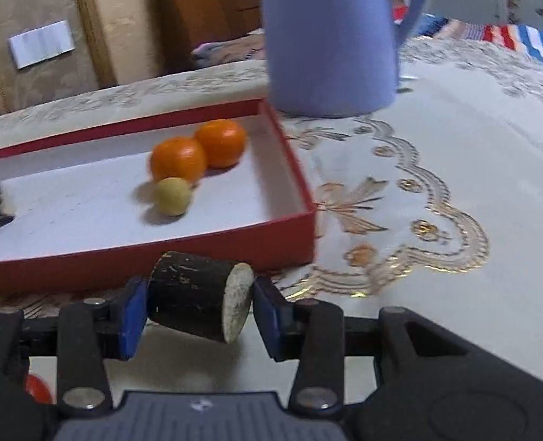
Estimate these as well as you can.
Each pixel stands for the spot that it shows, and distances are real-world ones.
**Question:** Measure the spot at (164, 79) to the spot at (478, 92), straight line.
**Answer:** about 48 cm

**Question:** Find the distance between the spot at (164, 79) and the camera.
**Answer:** about 62 cm

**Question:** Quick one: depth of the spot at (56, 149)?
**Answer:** about 35 cm

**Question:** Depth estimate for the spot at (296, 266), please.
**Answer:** about 22 cm

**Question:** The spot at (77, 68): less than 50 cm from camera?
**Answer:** nope

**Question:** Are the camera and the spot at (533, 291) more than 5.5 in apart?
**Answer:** yep

